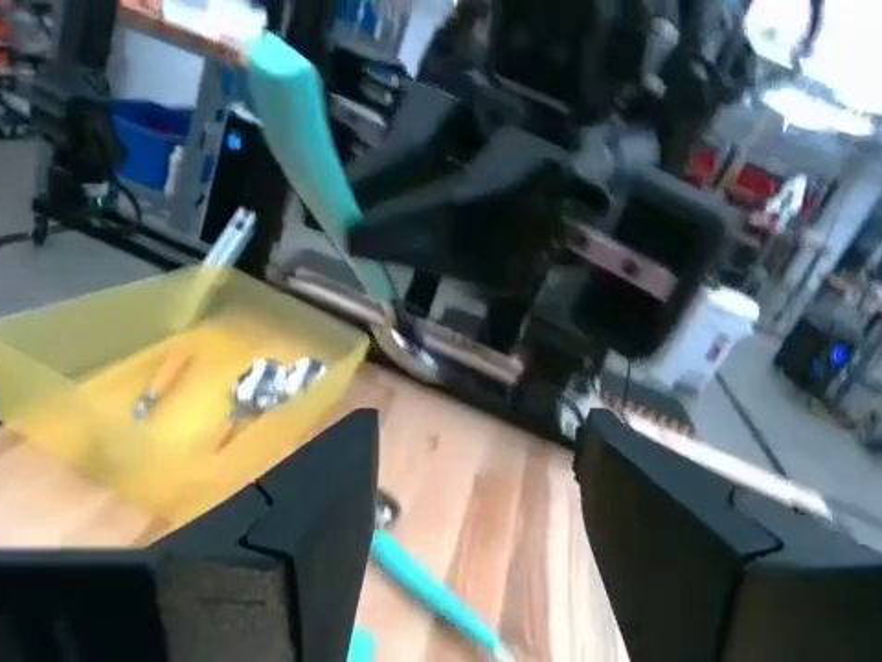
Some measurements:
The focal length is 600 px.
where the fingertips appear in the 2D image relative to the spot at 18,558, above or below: above
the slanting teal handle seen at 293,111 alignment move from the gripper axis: left: 41 mm, then up: 56 mm
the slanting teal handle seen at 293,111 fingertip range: 87 mm
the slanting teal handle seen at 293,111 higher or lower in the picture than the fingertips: higher
